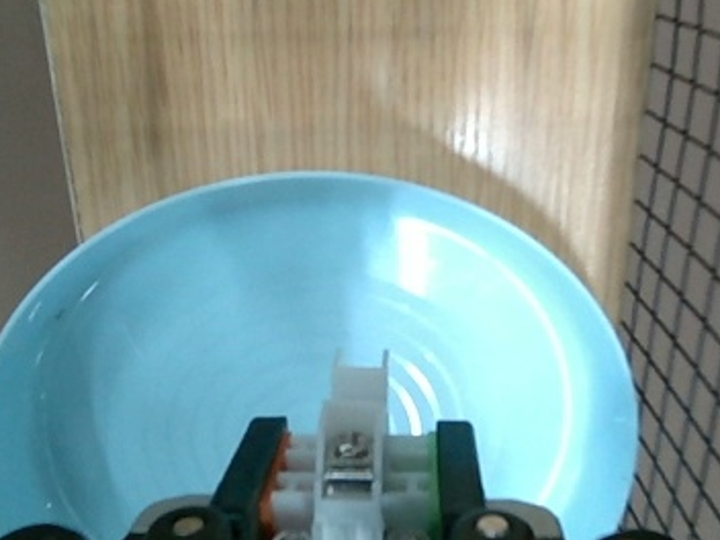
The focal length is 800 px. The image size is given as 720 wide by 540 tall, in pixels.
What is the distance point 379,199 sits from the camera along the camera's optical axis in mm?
199

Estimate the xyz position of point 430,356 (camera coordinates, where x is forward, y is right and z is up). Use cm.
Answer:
(22.7, 2.0, -2.4)

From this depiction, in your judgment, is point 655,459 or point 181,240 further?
point 655,459

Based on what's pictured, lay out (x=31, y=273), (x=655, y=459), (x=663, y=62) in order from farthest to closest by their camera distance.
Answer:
1. (x=655, y=459)
2. (x=31, y=273)
3. (x=663, y=62)

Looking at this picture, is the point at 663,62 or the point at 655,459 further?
the point at 655,459

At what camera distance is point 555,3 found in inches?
7.53

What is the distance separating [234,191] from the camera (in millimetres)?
195

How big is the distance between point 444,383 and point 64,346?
0.104 metres

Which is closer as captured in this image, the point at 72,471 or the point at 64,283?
the point at 64,283

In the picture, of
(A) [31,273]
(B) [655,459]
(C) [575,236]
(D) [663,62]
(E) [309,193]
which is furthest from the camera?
(B) [655,459]

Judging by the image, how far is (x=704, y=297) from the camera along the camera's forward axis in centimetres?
41.3

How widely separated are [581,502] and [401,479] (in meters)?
0.126

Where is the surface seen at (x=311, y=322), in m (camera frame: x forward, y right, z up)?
(0.222, -0.013, -0.014)

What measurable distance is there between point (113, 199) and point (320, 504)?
0.116 meters

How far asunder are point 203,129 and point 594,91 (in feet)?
0.335

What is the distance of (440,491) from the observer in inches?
5.31

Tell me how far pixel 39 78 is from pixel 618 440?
0.281 meters

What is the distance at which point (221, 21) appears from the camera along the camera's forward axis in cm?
19.1

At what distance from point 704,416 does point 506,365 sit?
27.5cm

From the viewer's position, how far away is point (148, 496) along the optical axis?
0.244 meters

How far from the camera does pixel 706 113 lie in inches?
14.50

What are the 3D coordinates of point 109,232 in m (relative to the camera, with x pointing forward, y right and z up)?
(0.196, -0.061, 0.009)

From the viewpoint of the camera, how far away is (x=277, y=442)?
0.507 feet
